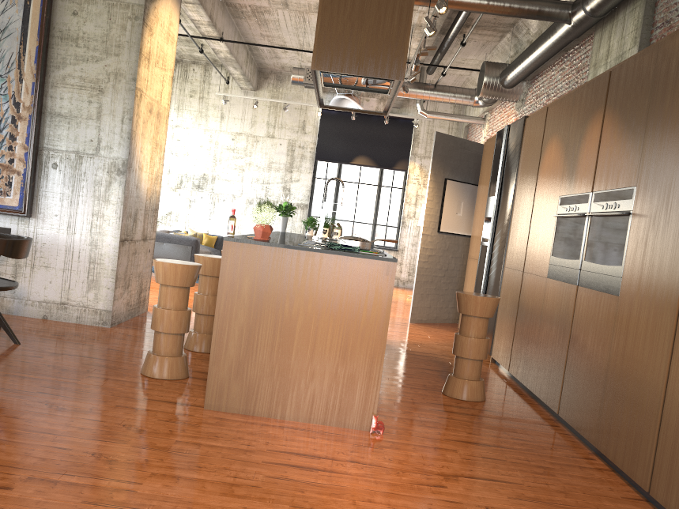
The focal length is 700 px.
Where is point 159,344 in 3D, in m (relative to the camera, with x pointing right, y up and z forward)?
(-1.50, -0.75, 5.77)

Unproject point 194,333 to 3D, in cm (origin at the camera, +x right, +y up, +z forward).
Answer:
(-146, -79, 701)

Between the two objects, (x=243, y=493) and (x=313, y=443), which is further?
(x=313, y=443)

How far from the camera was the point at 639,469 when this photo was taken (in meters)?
4.44

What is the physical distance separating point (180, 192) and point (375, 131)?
543cm

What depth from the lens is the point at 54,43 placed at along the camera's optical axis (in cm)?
751

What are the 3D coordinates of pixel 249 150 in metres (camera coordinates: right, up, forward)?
(-2.41, 2.77, 18.67)

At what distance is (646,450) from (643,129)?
7.34 feet

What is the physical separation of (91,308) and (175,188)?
1144cm

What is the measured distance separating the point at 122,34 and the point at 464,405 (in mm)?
5209

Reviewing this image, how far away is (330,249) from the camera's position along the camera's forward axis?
518cm

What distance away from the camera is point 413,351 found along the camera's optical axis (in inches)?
345

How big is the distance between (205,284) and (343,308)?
2443mm

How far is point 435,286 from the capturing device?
38.7 feet

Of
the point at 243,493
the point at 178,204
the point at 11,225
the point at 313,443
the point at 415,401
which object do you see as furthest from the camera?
the point at 178,204

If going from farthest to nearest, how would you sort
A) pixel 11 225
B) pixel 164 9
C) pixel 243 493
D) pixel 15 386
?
1. pixel 164 9
2. pixel 11 225
3. pixel 15 386
4. pixel 243 493

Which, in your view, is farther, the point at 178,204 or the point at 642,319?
the point at 178,204

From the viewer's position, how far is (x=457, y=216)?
11.9m

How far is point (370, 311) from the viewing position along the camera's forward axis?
196 inches

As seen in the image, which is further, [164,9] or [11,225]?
[164,9]

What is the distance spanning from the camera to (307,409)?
5021mm

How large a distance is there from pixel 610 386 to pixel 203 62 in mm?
15816

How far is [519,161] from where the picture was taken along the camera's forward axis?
8.60 metres
